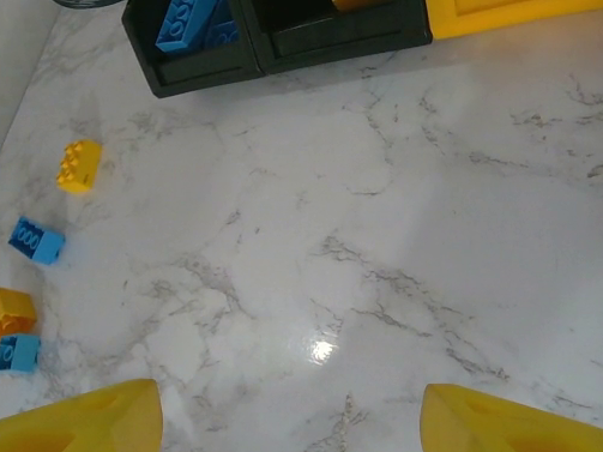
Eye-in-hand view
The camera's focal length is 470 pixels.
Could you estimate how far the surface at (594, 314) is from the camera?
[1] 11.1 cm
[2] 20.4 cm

[2]

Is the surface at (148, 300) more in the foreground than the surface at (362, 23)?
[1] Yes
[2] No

[2]

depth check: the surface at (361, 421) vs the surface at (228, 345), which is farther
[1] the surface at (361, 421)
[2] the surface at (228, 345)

[2]

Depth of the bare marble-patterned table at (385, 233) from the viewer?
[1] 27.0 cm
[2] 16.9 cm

[1]

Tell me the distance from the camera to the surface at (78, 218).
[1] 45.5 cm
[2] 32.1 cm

[1]

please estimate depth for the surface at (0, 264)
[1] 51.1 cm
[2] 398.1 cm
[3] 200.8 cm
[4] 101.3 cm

[1]

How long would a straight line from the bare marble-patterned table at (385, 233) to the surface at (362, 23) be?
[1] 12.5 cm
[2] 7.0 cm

[1]

